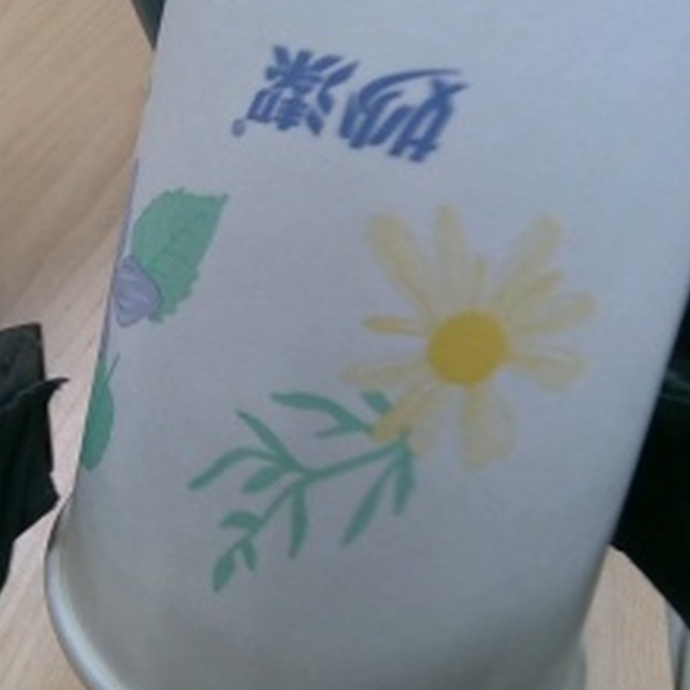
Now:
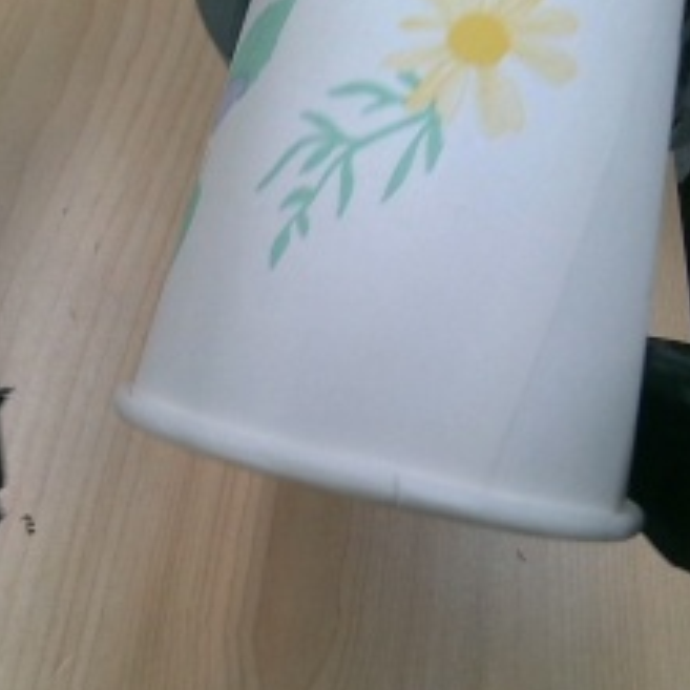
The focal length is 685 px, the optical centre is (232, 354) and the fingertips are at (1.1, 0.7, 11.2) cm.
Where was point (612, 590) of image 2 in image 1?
out of view
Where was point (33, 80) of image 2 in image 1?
[67, 196]
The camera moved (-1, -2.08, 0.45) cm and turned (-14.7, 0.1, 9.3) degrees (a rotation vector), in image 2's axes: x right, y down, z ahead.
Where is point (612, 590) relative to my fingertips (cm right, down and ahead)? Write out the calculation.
In image 1: out of view, so can't triangulate
Depth ≈ 19.8 cm
Right of the camera = (x - centre x) · depth / focal length = (612 - 232) · 19.8 / 685 = 11.0 cm
Down from the camera = (y - centre y) · depth / focal length = (590 - 354) · 19.8 / 685 = 6.8 cm
Offset = (right, down, depth) - fingertips = (11.0, 6.8, 19.8) - (1.1, 0.7, 11.2) = (9.9, 6.1, 8.6) cm
Between the fingers? no
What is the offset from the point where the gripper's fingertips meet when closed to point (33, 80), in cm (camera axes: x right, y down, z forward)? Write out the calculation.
In image 1: (67, 196)
Lens distortion: small
Without the rotation = (67, 196) rotated by (14.7, -0.1, -9.3) degrees = (9, 29)
Shift in y = 29 - 80 = -51 px
Pixels from centre = 29 - 354 = -325 px
Depth = (focal length · move down - pixels from centre · move ahead) / shift = (685 · (-2.08) - (-325) · 0.45) / (-51) = (-1424.8 - (-146.25)) / (-51) = -1278.55 / (-51) = 25.1 cm
Right of the camera ≈ -7.4 cm
Down from the camera ≈ -10.2 cm
Offset = (right, down, depth) - fingertips = (-7.4, -10.2, 25.1) - (1.1, 0.7, 11.2) = (-8.5, -10.9, 13.9) cm
Between the fingers? no
